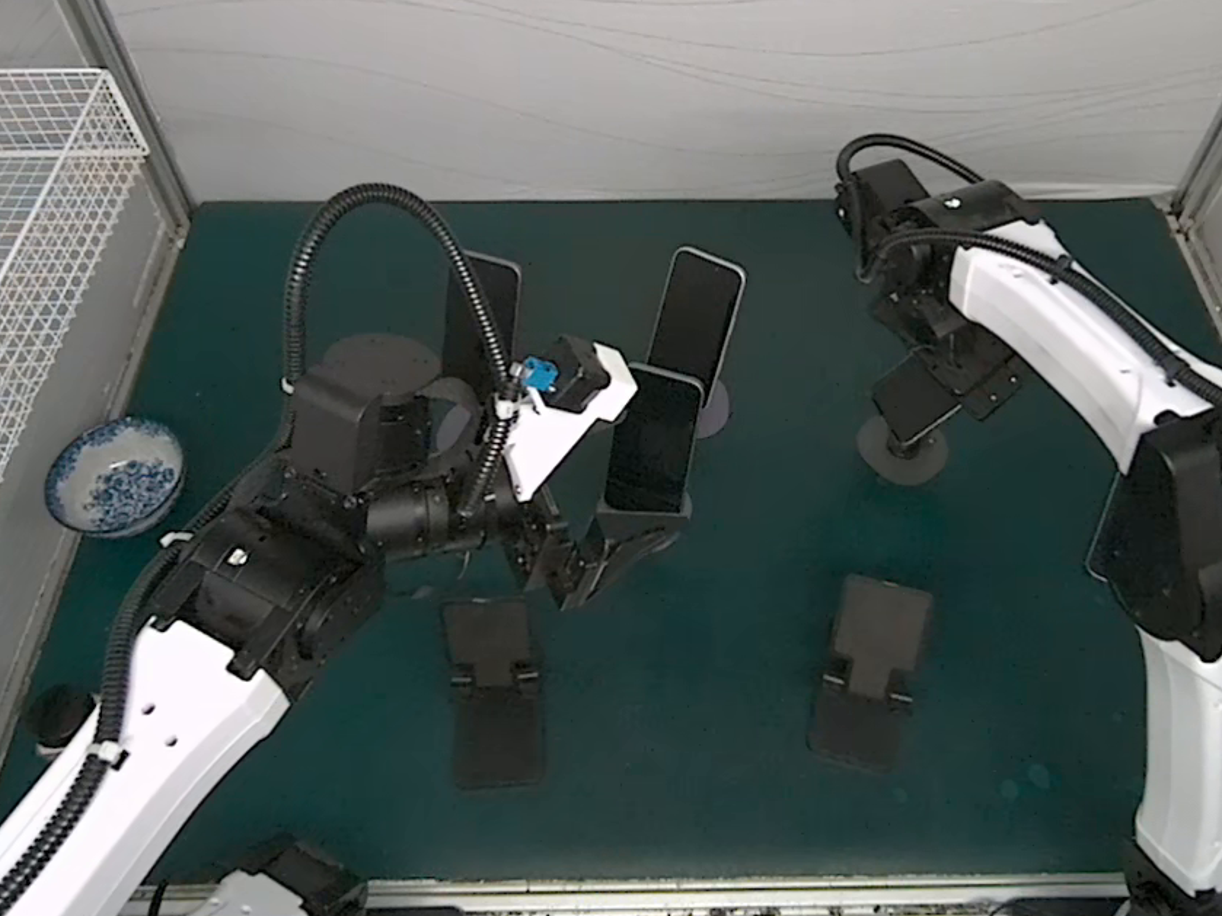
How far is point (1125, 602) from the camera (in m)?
0.591
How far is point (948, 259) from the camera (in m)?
0.685
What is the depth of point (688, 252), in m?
0.971
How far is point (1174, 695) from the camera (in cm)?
60.4
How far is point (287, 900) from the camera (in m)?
0.638
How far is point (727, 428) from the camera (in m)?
1.050
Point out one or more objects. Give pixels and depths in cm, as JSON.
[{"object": "back right round stand", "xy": [915, 462], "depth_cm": 103.1}, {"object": "back centre phone", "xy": [702, 297], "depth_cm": 97.2}, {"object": "back left phone", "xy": [481, 315], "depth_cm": 55.1}, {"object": "blue white ceramic bowl", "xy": [136, 465], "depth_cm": 99.8}]
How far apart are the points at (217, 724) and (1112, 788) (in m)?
0.697
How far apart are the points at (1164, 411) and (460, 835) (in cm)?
61.9
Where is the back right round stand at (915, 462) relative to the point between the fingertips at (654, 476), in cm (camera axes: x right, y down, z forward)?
25.4, 4.5, 36.3
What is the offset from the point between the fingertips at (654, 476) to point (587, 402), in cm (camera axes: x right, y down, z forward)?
-3.6, -5.6, -9.9
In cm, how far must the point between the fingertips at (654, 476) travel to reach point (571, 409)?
12.0
